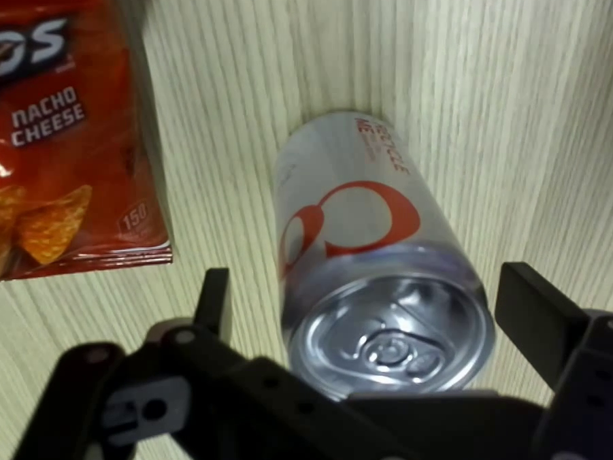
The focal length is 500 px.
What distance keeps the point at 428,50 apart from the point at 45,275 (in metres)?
0.168

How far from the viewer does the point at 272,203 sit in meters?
0.229

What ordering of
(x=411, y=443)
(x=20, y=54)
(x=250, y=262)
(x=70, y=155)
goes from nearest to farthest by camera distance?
1. (x=411, y=443)
2. (x=20, y=54)
3. (x=70, y=155)
4. (x=250, y=262)

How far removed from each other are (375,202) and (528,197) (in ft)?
0.382

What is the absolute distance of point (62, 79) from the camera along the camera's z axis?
142 mm

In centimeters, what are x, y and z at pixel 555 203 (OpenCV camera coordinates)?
(11.4, -1.2, 23.9)

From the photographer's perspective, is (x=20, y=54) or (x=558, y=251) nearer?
(x=20, y=54)

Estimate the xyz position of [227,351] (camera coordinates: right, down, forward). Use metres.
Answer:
(-0.018, 0.027, 0.109)

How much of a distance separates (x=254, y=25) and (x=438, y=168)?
10.0cm

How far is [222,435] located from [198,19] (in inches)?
5.80

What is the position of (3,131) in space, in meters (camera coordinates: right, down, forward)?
(-0.086, -0.028, 0.135)

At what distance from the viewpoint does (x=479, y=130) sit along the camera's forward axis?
21.6 centimetres

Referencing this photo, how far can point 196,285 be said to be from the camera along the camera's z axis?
25.2 centimetres

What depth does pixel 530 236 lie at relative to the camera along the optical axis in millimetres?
249

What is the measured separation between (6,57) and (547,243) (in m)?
0.238

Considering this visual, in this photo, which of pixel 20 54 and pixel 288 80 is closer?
pixel 20 54

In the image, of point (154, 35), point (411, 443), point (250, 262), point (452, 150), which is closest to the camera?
point (411, 443)

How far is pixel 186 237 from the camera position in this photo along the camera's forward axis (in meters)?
0.235

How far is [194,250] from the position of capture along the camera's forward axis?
24.0cm

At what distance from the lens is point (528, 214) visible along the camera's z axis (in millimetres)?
241

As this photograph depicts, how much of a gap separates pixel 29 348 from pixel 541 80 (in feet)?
0.924

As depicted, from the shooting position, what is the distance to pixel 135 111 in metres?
0.172
